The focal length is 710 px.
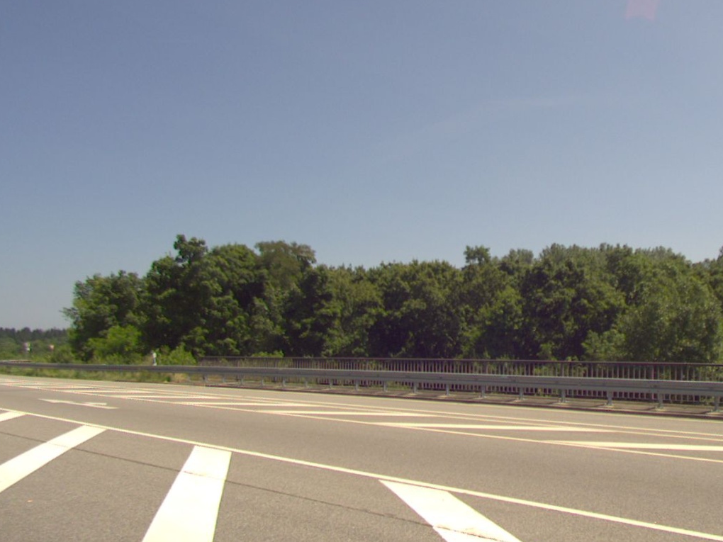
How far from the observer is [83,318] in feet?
208

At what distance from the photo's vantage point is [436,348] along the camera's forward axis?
190ft

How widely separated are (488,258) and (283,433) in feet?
169

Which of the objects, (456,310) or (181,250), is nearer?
(181,250)

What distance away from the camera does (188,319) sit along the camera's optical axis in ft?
168

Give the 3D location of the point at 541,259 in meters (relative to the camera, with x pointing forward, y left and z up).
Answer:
(44.22, -11.54, 0.75)

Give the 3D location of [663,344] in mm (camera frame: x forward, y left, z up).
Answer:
(36596, -16428, -3839)

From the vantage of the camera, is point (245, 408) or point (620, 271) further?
point (620, 271)

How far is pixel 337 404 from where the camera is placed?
1879cm

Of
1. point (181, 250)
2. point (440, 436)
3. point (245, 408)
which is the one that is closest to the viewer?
point (440, 436)

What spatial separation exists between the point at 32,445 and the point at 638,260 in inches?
1844

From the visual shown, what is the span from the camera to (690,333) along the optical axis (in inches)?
1420

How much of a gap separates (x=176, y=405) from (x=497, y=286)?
3507 cm

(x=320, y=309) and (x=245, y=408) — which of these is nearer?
(x=245, y=408)

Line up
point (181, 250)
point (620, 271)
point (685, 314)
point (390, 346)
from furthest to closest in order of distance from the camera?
point (390, 346) > point (620, 271) > point (181, 250) > point (685, 314)

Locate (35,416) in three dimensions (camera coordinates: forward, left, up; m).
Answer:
(15.59, 6.62, -2.95)

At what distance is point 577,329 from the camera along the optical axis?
44.2 metres

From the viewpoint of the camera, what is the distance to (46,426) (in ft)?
44.1

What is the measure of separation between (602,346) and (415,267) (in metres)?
21.5

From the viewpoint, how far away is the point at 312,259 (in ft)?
137

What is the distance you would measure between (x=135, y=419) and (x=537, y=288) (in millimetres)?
34090

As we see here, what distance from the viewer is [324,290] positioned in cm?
4062

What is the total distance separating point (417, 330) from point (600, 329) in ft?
46.1
